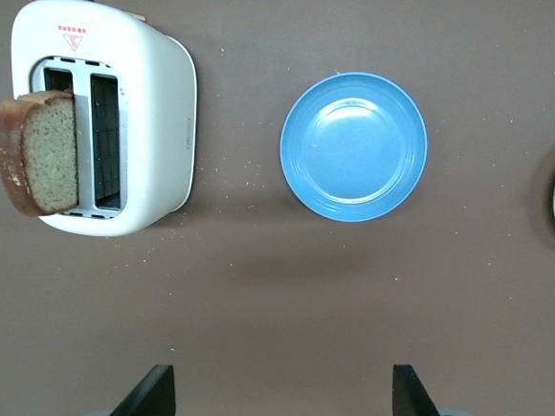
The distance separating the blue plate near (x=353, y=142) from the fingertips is 402 millimetres.
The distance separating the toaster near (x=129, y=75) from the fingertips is 316 millimetres.
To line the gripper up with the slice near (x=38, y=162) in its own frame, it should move 217 millimetres to the left and 109 millimetres up.
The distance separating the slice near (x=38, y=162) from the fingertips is 288 millimetres.
